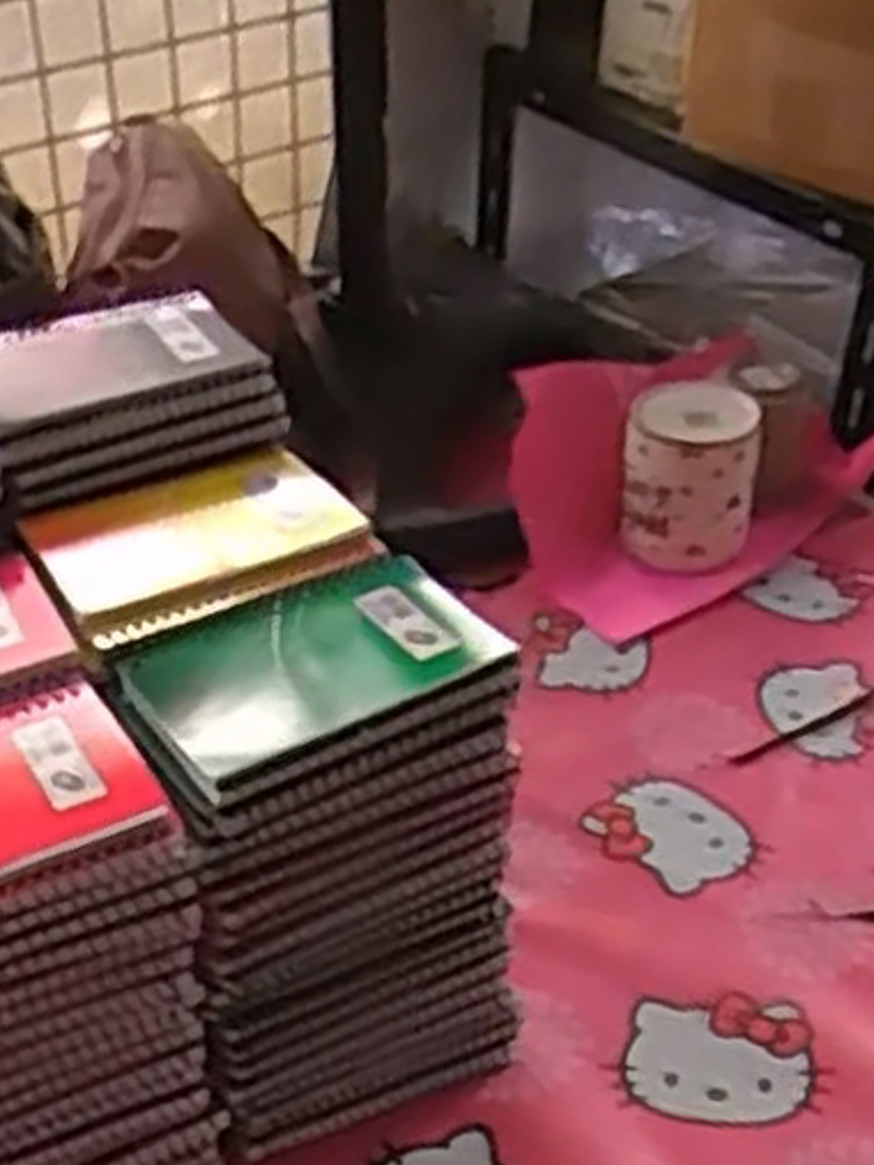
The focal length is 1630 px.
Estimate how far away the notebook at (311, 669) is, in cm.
63.7
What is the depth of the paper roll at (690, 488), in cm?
104.8
